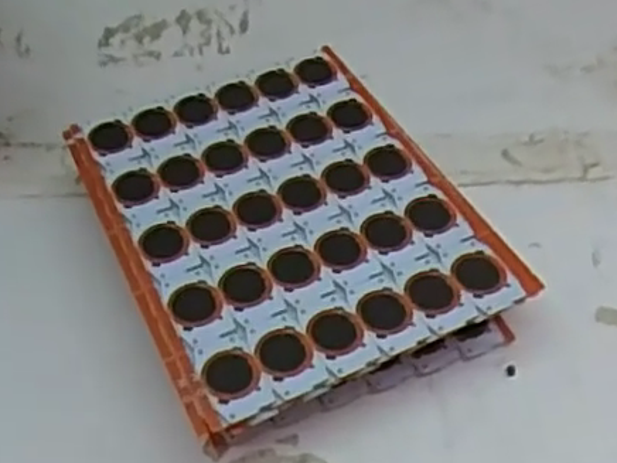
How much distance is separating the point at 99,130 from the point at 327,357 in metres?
0.141

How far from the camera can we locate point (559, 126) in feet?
1.315

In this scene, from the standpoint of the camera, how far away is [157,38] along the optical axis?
17.53 inches

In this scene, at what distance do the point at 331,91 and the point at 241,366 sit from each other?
5.42 inches

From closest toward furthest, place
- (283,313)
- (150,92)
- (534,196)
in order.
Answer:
(283,313), (534,196), (150,92)

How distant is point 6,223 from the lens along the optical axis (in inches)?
14.06

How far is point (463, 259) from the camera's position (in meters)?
0.299

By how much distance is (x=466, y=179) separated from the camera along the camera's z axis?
0.379 metres

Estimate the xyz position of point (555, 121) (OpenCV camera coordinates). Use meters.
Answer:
(0.114, -0.051, 0.403)

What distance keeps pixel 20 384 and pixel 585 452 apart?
20.0 cm

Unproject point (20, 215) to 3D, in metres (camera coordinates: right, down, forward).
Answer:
(-0.123, -0.007, 0.360)

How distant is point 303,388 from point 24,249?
149 millimetres

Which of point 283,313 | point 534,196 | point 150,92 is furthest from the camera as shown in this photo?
point 150,92

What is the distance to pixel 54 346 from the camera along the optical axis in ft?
1.055

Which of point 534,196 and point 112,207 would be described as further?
point 534,196

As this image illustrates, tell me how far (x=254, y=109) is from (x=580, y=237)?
14.3 centimetres

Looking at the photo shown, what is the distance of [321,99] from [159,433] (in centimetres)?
14.9

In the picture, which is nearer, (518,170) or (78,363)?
(78,363)

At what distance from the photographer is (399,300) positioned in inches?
11.25

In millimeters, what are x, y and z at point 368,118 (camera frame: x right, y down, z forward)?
(24, -45, 347)

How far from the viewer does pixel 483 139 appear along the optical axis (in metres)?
0.395

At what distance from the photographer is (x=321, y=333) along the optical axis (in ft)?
0.908

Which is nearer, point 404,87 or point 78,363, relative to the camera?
point 78,363
